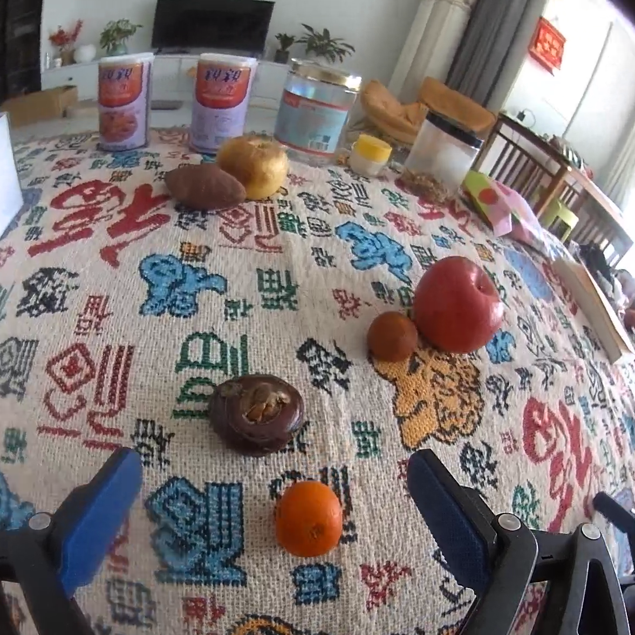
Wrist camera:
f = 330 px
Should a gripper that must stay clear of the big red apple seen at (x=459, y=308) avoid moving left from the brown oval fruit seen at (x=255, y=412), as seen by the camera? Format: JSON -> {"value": "no"}
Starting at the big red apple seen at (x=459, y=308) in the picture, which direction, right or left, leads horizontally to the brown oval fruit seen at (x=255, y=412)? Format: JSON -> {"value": "left"}
